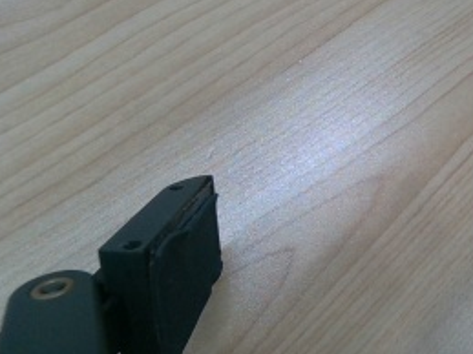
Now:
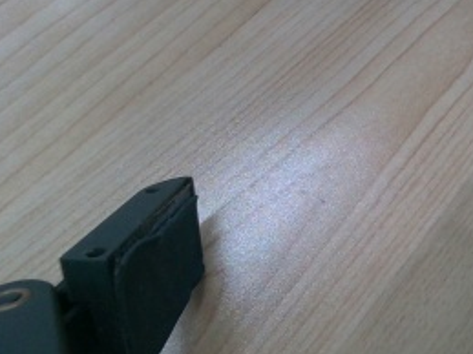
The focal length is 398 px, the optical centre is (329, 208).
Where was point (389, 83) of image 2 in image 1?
[434, 116]
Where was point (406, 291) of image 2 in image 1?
[437, 285]
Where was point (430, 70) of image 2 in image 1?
[466, 110]
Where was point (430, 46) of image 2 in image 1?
[468, 91]
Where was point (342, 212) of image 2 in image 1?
[390, 215]
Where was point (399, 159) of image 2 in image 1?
[437, 179]
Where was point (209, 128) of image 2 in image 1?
[285, 130]
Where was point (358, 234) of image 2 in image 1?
[402, 235]
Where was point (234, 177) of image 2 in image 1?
[304, 174]
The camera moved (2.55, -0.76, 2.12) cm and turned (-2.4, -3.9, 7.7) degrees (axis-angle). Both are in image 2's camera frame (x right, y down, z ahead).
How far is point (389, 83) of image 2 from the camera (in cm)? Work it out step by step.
Same point in image 1: (434, 116)
Lens distortion: small
Without the rotation = (434, 116) rotated by (2.4, 3.9, -7.7) degrees = (450, 81)
Shift in x = 450 − 389 = 61 px
Pixels from centre = 450 − 329 = 121 px
Depth = (focal length × move right − pixels from centre × move ahead) / shift = (398 × 2.55 − 121 × 2.12) / 61 = (1014.9 − 256.52) / 61 = 758.38 / 61 = 12.4 cm
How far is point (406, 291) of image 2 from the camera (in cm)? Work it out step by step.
Same point in image 1: (437, 285)
Lens distortion: small
Without the rotation = (437, 285) rotated by (2.4, 3.9, -7.7) degrees = (474, 252)
Shift in x = 474 − 406 = 68 px
Pixels from centre = 474 − 329 = 145 px
Depth = (focal length × move right − pixels from centre × move ahead) / shift = (398 × 2.55 − 145 × 2.12) / 68 = (1014.9 − 307.4) / 68 = 707.5 / 68 = 10.4 cm
